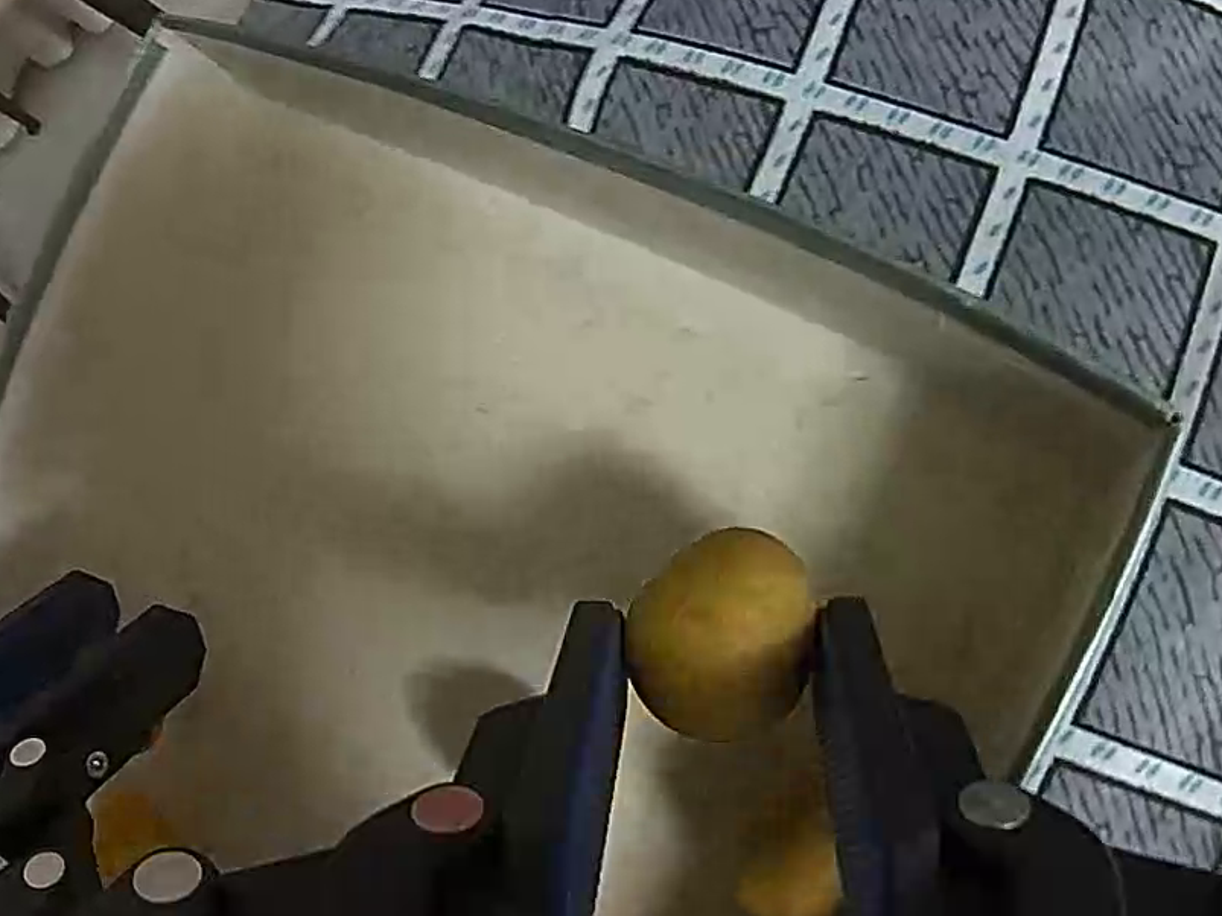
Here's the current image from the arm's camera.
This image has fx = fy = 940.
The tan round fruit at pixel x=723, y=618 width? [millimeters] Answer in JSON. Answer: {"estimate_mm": 22}
